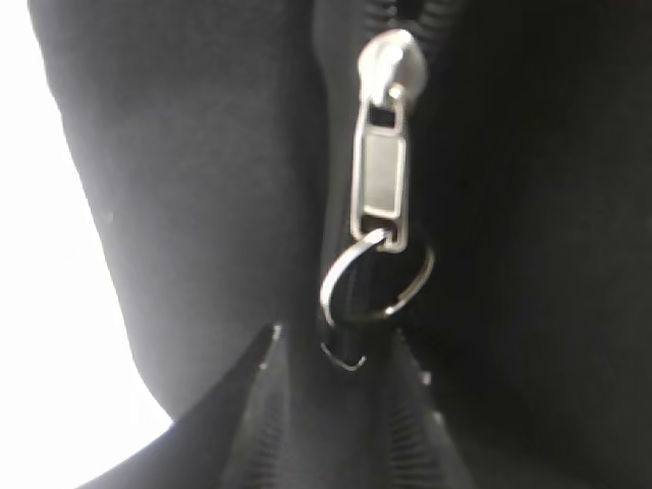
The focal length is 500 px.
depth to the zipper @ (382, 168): 8.2 cm
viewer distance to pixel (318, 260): 10.6 cm
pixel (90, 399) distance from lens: 16.9 cm
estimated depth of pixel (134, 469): 6.5 cm
